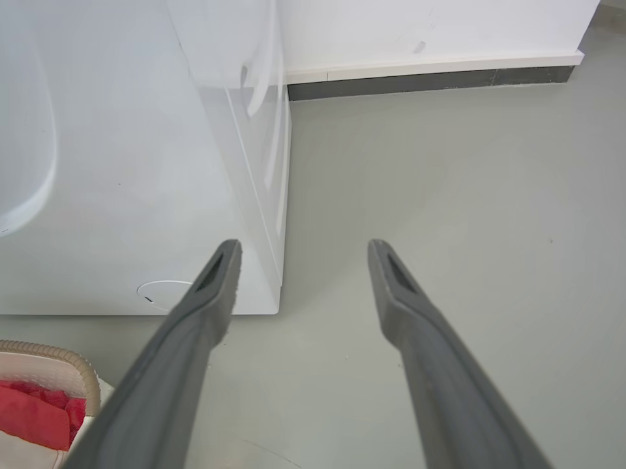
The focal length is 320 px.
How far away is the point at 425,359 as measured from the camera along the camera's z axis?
0.237ft

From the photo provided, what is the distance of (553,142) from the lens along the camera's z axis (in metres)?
0.65

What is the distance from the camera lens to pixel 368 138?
70.4cm

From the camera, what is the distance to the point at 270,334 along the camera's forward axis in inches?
18.20

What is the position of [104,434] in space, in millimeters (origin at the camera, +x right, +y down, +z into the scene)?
(-36, 35, 53)

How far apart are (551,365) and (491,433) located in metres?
0.47

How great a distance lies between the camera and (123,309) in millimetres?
438

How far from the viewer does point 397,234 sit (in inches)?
21.59

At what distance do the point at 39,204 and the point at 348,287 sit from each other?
0.39m

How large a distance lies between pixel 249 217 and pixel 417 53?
0.65 m

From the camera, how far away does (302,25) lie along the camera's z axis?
682mm

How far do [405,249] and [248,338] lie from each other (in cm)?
28.4

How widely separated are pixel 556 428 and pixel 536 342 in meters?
0.10

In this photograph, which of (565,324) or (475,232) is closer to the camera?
(565,324)

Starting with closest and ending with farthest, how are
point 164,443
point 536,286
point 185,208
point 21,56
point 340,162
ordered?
point 164,443 < point 21,56 < point 185,208 < point 536,286 < point 340,162

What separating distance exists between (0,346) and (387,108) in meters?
0.80

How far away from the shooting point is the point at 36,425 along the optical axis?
0.34 meters

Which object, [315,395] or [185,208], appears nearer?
[185,208]

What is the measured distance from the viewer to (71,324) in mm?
477

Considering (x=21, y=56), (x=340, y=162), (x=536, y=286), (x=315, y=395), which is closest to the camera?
(x=21, y=56)

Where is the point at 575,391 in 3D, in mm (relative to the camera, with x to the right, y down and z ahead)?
(320, 192, 389)

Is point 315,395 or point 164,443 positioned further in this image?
point 315,395

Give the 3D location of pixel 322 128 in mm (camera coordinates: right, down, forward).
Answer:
(21, -247, 740)
